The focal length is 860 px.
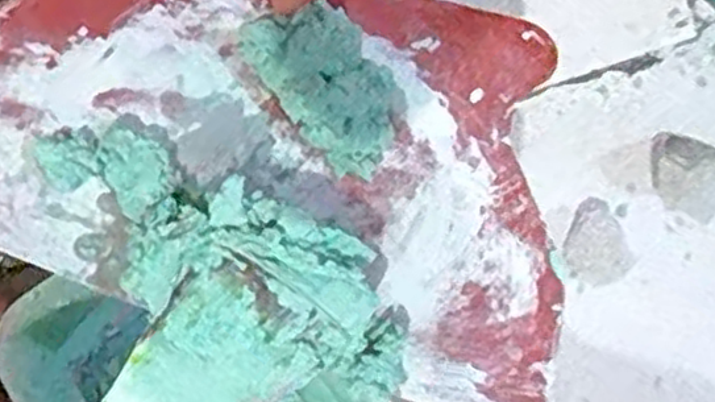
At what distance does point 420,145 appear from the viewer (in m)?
0.293

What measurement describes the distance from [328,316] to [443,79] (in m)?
0.102

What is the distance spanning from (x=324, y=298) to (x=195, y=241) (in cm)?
4.0

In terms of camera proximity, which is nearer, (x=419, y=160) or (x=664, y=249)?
(x=419, y=160)

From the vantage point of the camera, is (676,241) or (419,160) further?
(676,241)

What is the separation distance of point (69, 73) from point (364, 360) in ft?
0.419

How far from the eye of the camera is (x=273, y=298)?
0.805 feet

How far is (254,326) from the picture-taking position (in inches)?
9.79

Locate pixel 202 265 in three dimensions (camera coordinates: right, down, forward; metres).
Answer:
(-0.044, 0.018, 0.241)

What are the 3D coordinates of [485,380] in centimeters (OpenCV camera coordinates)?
(3.8, 5.3, 26.1)

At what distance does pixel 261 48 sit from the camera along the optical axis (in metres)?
0.283

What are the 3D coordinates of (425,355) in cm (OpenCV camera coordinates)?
(2.0, 4.6, 26.3)

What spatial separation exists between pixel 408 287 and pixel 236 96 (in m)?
0.085

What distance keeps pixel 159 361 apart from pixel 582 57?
358 millimetres

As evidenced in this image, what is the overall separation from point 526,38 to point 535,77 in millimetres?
16

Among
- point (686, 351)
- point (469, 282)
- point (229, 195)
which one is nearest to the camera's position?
point (229, 195)

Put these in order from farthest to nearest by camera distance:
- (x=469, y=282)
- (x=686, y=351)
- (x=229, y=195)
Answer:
(x=686, y=351), (x=469, y=282), (x=229, y=195)

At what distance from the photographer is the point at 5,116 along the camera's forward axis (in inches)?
9.97

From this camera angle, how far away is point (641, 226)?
0.501 meters

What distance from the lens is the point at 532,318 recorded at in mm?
271

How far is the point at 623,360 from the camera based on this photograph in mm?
482

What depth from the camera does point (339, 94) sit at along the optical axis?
0.276 metres

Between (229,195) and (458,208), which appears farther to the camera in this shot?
(458,208)
